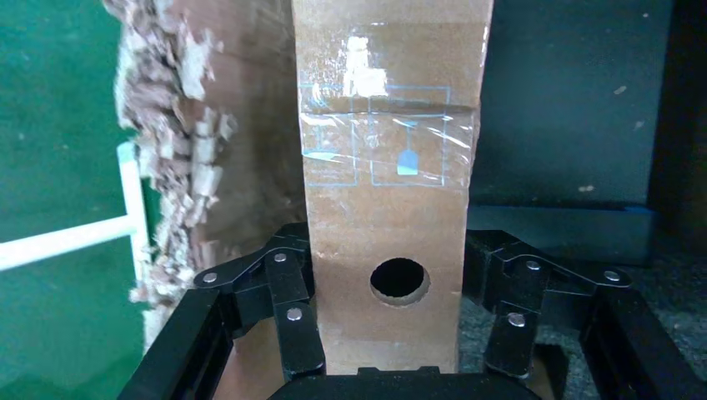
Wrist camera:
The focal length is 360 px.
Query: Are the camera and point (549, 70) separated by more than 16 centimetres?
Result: yes
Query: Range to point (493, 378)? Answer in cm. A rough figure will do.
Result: 7 centimetres
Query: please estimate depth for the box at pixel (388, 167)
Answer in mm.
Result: 118 millimetres
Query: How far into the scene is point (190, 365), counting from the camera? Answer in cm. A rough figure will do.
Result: 8 centimetres
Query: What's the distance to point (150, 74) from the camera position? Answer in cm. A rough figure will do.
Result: 14 centimetres
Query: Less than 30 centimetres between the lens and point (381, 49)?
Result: yes
